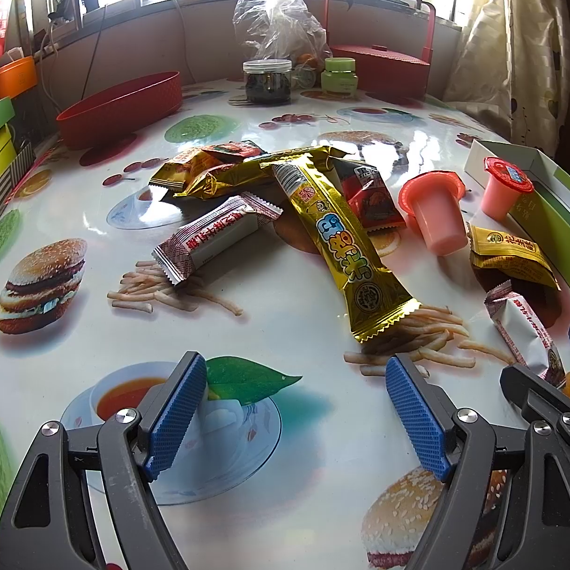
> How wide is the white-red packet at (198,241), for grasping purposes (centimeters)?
2.3 cm
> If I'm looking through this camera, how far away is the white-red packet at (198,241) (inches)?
5.8 in
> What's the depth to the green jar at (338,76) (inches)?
14.1 in
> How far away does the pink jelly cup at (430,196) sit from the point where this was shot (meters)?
0.154 m
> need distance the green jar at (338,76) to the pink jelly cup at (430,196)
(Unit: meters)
0.336 m
